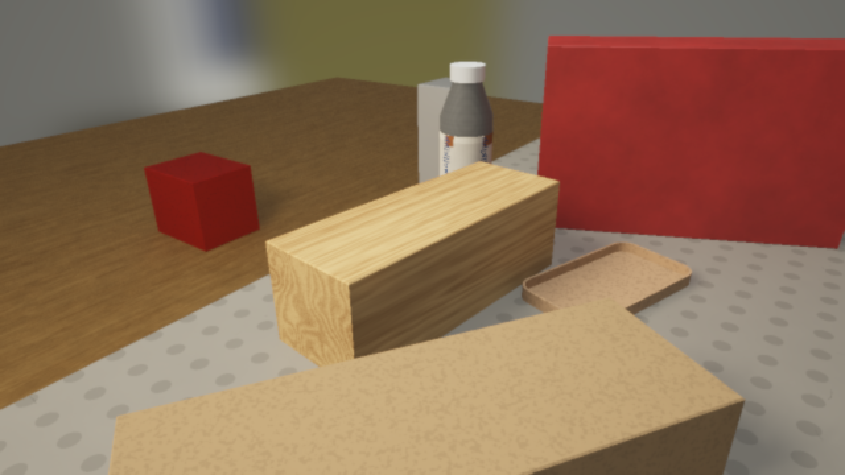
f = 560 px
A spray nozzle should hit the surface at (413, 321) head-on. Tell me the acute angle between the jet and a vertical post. 90 degrees.
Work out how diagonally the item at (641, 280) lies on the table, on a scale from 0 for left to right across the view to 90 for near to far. 36 degrees.
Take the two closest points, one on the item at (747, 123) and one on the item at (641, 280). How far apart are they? 4 cm.
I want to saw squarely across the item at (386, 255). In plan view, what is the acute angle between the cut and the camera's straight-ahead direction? 47 degrees.
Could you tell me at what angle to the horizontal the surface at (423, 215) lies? 0 degrees.
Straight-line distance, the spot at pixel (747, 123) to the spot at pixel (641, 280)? 15 cm.
